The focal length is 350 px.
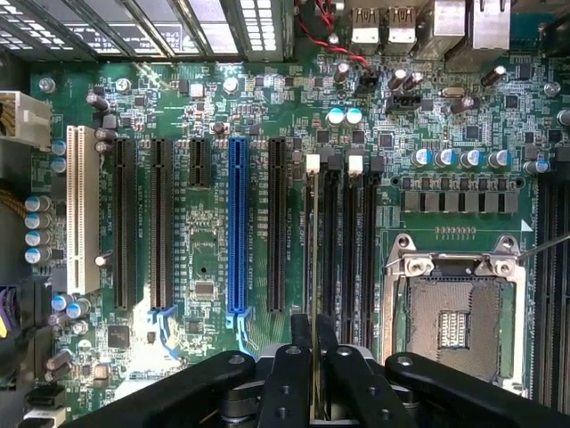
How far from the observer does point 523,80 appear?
18.5 centimetres

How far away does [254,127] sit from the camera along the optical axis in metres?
0.19

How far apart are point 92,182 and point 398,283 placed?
0.17 metres

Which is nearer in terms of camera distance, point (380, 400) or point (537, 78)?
point (380, 400)

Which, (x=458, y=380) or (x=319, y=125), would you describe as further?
(x=319, y=125)

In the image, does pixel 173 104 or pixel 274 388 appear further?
pixel 173 104

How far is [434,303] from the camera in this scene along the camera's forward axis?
186 mm

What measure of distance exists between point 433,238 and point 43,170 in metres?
0.21

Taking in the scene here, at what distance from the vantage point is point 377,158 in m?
0.17

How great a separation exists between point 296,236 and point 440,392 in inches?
4.38

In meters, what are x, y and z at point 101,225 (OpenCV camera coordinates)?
(-0.100, 0.004, 0.190)

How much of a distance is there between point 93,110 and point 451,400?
20.7 centimetres

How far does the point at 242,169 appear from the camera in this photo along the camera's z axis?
0.590ft

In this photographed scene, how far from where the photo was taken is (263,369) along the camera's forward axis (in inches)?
4.08

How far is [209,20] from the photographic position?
5.94 inches

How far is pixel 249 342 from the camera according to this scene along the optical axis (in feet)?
0.63

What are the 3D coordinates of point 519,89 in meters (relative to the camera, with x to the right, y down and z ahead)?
(0.126, -0.069, 0.185)

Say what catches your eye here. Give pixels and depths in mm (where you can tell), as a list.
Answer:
- empty processor socket [455, 313]: 187 mm
- ram [313, 267]
